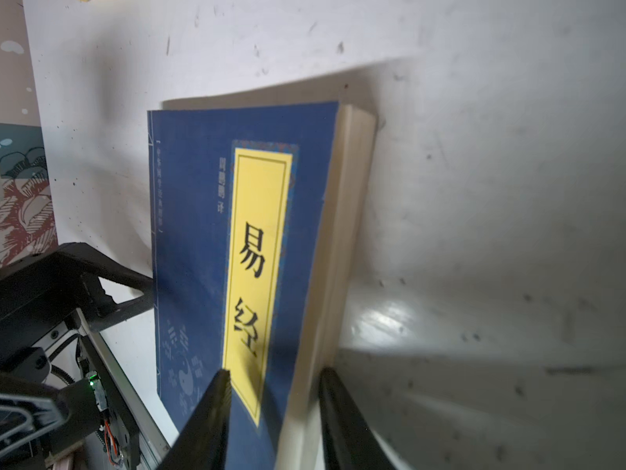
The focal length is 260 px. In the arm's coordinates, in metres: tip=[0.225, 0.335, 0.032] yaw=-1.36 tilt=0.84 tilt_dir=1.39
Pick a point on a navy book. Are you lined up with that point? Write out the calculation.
Navy book: pixel (193, 244)
Spot straight below the gripper: (272, 381)
Error right in the image ≈ -0.058 m
Error up in the image ≈ 0.037 m
Image right, in the arm's axes = (cos(yaw), sin(yaw)) = (cos(-1.36), sin(-1.36)) = (0.209, -0.978)
Image up, in the arm's axes = (-sin(yaw), cos(yaw)) = (0.978, 0.209)
Move = error right × image right + error up × image up = -0.058 × (0.209, -0.978) + 0.037 × (0.978, 0.209) = (0.024, 0.064) m
Goal = tip + move = (0.225, 0.335) + (0.024, 0.064) = (0.249, 0.399) m
Length of the move = √(0.024² + 0.064²) = 0.068 m
Lined up (within 0.02 m)? 0.068 ≥ 0.02, so no
